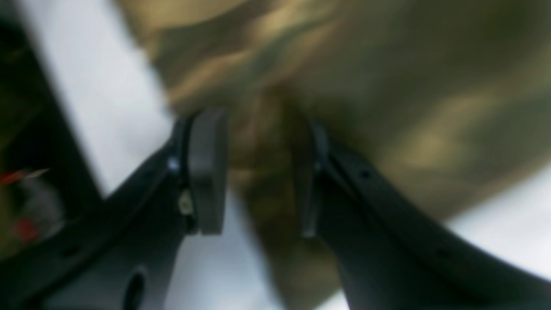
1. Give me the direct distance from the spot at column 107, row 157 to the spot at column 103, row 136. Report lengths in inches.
0.8 in
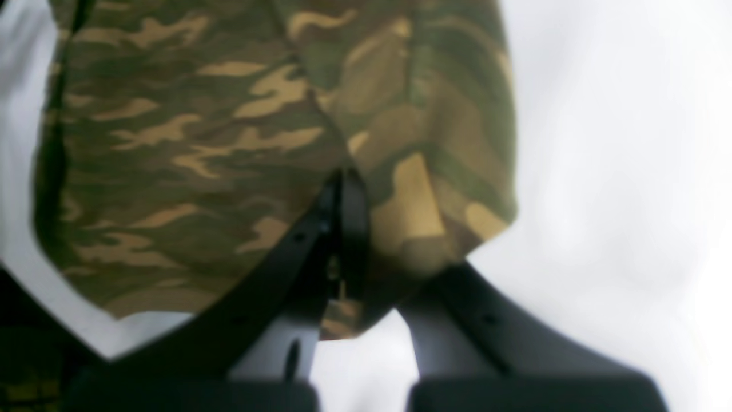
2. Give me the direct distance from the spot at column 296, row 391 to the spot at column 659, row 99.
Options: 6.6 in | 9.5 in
6.6 in
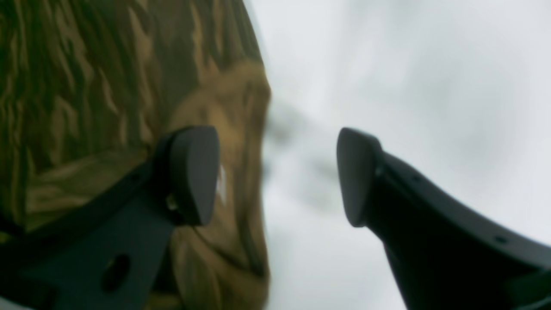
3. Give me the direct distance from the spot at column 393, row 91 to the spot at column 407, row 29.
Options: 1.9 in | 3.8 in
1.9 in
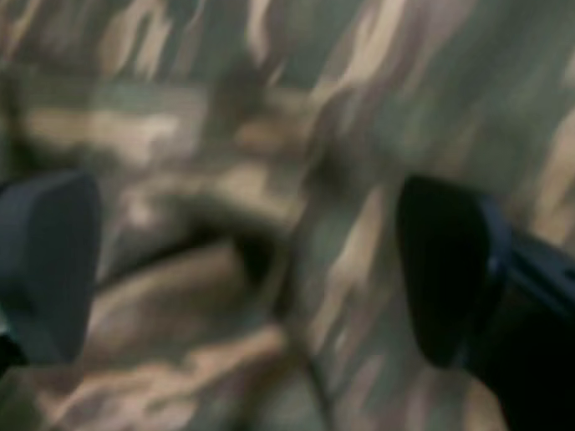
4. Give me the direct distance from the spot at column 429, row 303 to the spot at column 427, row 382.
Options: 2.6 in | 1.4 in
2.6 in
